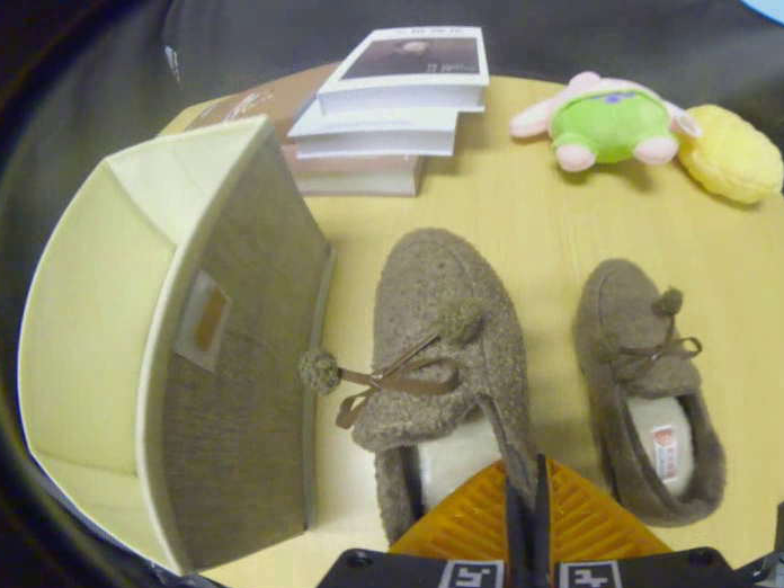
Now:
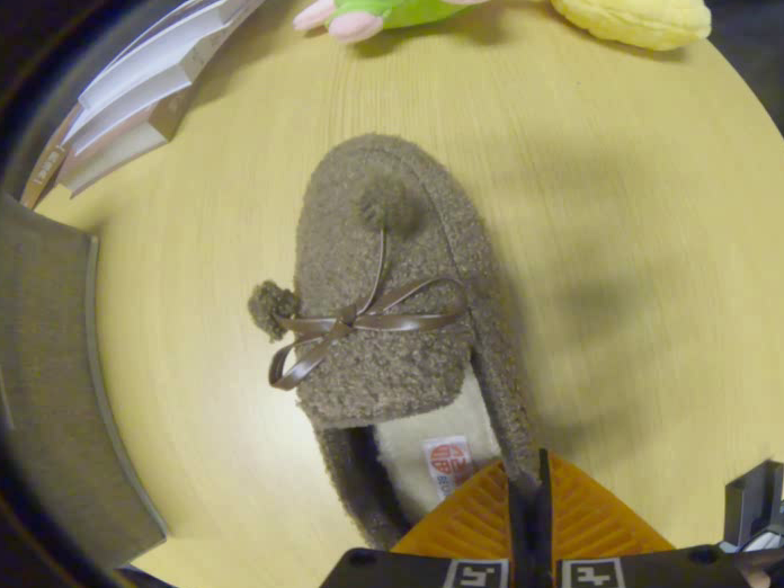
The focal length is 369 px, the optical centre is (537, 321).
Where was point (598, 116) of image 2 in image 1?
[710, 257]
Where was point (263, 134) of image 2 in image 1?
[498, 220]
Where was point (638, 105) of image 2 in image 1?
[731, 249]
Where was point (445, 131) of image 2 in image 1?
[627, 256]
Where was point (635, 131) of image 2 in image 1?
[730, 269]
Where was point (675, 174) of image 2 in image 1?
[752, 299]
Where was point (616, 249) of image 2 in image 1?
[721, 344]
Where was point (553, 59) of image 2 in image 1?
[681, 209]
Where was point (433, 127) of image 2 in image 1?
[619, 252]
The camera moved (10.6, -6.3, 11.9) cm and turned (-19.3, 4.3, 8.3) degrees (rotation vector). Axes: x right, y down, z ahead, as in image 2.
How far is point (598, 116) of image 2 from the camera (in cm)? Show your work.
Match in image 1: (710, 257)
Lens distortion: too large to triangulate
Estimated depth: about 23.9 cm
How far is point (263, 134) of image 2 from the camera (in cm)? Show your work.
Match in image 1: (498, 220)
Lens distortion: too large to triangulate
Estimated depth: about 17.1 cm
